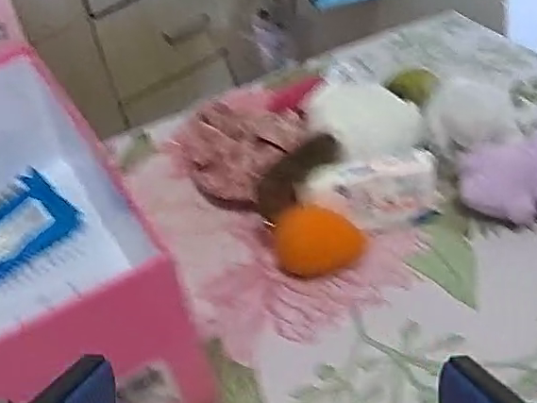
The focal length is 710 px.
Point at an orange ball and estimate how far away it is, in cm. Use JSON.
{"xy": [317, 241], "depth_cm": 39.7}
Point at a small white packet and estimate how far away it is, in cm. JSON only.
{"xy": [378, 182], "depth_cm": 41.5}
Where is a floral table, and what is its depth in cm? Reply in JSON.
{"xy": [404, 394], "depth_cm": 33.8}
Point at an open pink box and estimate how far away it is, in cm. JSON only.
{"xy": [49, 333], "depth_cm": 26.7}
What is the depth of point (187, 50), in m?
1.339
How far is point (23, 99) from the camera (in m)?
0.498
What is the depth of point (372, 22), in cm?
107.7
